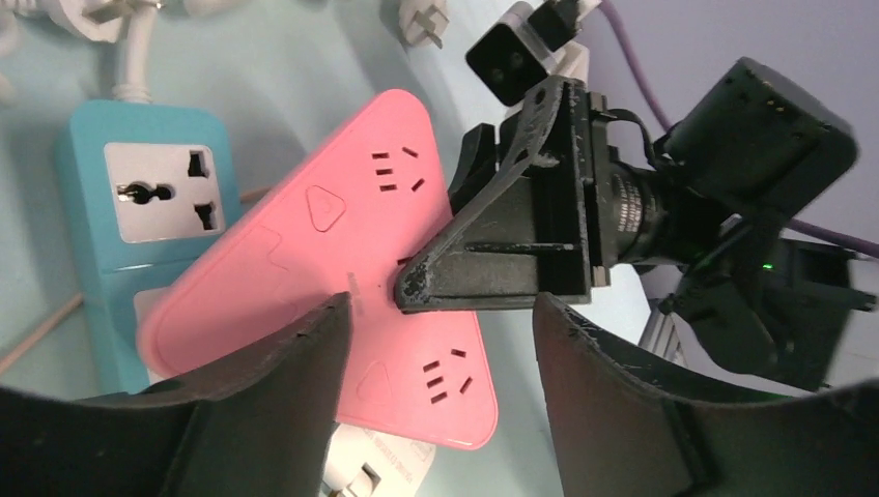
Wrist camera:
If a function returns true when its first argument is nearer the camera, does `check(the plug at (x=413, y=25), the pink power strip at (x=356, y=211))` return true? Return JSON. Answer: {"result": "no"}
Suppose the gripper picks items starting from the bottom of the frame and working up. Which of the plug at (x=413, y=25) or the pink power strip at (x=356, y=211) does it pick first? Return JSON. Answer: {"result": "the pink power strip"}
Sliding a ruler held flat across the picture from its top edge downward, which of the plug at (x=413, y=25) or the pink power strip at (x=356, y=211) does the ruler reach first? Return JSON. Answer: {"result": "the plug"}
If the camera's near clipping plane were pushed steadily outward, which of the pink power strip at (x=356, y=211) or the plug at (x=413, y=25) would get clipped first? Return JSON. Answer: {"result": "the pink power strip"}
